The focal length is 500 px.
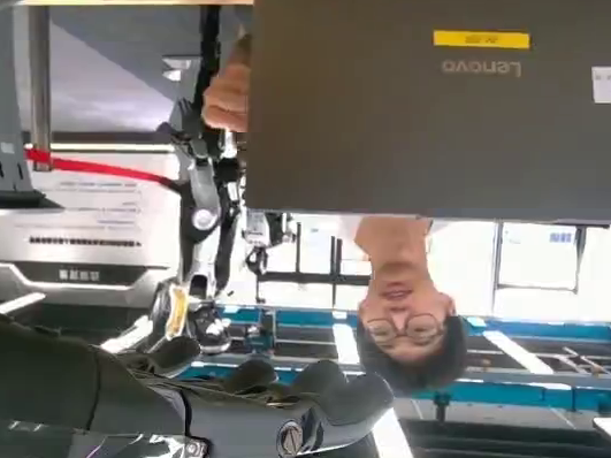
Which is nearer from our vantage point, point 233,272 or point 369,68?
point 369,68

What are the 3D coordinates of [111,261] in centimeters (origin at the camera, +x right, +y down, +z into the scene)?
(-252.0, 42.5, 622.7)

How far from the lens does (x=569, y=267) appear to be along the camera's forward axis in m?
6.34

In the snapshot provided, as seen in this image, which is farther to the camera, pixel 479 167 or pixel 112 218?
pixel 112 218

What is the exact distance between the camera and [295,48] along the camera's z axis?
0.40 metres

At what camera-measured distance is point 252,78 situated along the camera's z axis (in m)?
0.40

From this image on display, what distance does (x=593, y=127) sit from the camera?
1.372 feet

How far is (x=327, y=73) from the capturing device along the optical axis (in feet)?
1.32

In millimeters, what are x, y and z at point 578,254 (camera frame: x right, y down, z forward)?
(3237, 318, 6273)

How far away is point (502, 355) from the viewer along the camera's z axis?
5368 millimetres

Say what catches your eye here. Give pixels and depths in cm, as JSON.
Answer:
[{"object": "grey laptop lid", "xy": [493, 94], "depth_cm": 41.5}]

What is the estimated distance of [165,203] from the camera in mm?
6274

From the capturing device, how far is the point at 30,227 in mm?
6166

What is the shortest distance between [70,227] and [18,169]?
5308 millimetres

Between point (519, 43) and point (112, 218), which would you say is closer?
point (519, 43)

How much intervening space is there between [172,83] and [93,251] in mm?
3223

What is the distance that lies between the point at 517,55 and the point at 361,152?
15.2cm

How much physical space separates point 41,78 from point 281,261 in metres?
4.87
